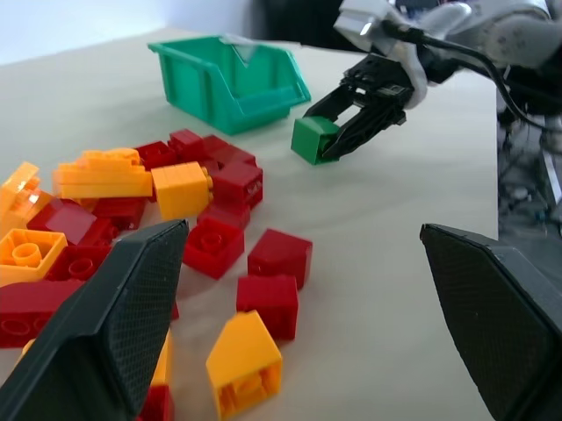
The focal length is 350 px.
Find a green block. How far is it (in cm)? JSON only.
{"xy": [313, 132], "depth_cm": 31.7}
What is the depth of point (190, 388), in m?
0.154
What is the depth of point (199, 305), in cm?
19.1
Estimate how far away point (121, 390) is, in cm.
6.3
